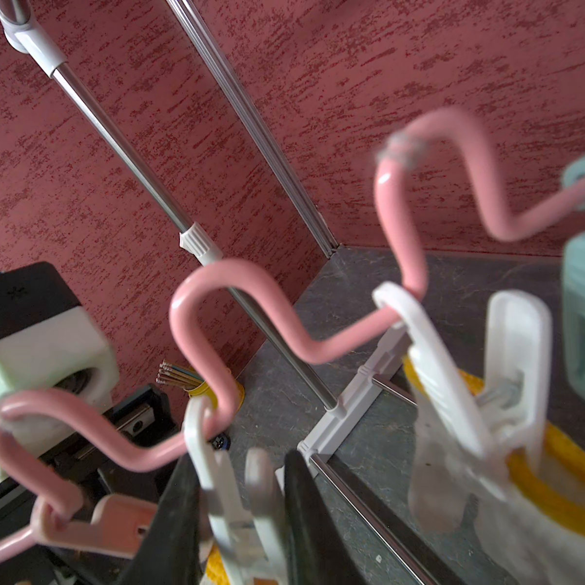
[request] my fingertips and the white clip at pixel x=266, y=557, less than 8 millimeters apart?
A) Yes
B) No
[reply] B) No
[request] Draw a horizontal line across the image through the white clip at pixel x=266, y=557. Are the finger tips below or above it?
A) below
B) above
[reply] B) above
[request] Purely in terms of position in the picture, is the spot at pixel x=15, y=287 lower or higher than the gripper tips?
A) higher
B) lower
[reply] A) higher
